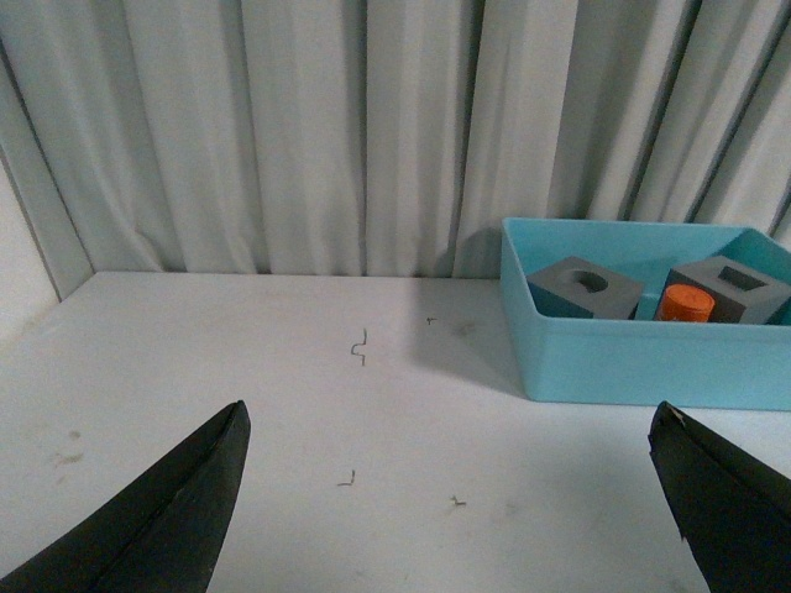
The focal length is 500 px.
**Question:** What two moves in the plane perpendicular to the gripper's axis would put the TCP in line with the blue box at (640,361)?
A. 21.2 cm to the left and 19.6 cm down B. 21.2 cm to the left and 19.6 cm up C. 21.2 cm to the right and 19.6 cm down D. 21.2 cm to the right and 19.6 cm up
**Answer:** C. 21.2 cm to the right and 19.6 cm down

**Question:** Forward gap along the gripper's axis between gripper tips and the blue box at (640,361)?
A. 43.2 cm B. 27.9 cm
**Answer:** B. 27.9 cm

